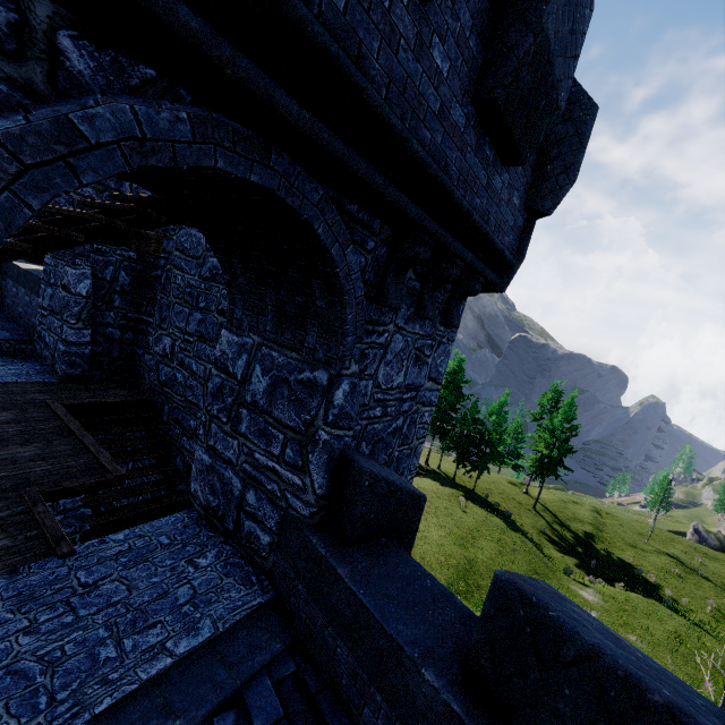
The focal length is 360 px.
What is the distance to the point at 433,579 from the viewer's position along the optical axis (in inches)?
148

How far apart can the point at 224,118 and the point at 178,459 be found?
8161mm

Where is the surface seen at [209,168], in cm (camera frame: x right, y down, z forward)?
(-94, -118, 221)

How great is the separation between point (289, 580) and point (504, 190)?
18.5 ft

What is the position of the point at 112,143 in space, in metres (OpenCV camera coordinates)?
(-1.23, -1.08, 1.79)

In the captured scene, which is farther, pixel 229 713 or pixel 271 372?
pixel 271 372

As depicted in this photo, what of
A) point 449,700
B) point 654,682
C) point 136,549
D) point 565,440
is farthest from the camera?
point 565,440

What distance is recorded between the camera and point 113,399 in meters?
8.30

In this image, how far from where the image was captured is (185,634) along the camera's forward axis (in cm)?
353

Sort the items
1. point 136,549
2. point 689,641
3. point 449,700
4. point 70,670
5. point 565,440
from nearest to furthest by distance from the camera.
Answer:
point 449,700 < point 70,670 < point 136,549 < point 689,641 < point 565,440

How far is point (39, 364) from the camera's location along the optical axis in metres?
9.40

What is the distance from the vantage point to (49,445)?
19.7 feet

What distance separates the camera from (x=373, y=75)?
8.12 feet

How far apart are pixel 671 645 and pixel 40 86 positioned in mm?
32272

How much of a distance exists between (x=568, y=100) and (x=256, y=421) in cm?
671

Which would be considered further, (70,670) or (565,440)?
(565,440)

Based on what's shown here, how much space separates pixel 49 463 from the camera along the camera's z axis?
5551 mm

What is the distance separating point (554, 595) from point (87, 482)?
6070mm

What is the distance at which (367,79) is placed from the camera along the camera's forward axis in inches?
96.3

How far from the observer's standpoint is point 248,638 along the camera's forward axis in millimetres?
3688

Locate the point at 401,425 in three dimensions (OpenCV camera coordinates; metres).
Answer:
(0.62, 0.99, 5.72)

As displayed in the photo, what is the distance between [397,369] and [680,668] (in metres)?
26.9

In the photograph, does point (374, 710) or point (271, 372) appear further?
point (271, 372)
